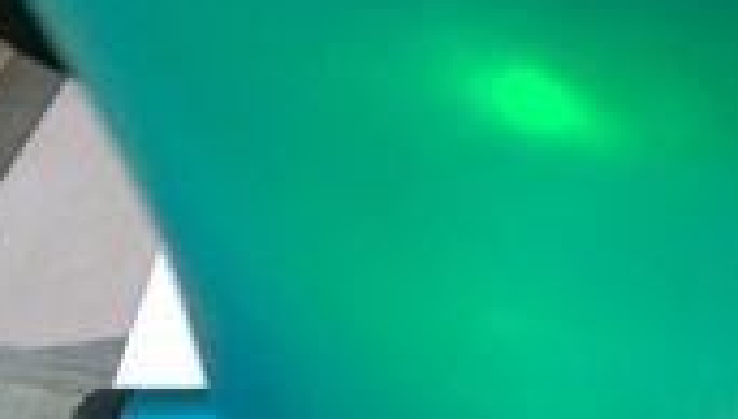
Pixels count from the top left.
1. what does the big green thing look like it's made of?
It looks like something smooth and shiny, maybe plastic or coated metal, but the blur makes it hard to be sure.
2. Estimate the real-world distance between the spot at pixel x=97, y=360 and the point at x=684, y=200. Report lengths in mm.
368 mm.
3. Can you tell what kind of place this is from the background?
Not really, only some plain grey and white areas show at the left edge.
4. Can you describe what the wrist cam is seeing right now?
A blurry, smooth green-to-blue surface fills most of the view, with a bright green highlight toward the upper right. Along the left there are pale grey and bright white patches, plus dark bits at the upper and lower left. It's too close and out of focus to say for sure what the green thing is.
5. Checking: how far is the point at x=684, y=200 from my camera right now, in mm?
38 mm.
